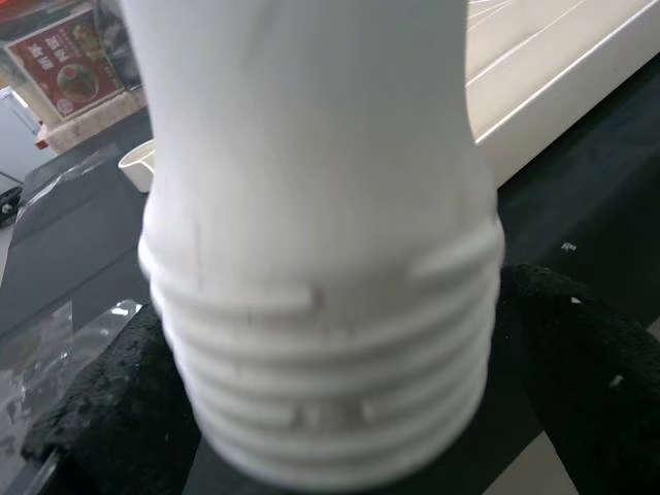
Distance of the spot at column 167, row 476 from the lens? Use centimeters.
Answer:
6.7 cm
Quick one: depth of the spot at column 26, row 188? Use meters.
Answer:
0.693 m
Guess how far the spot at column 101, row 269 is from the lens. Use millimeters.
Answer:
356 mm
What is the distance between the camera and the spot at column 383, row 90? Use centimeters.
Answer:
6.5 cm
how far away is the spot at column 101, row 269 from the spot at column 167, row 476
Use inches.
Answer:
13.3 in
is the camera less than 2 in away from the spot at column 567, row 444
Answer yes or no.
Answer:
no
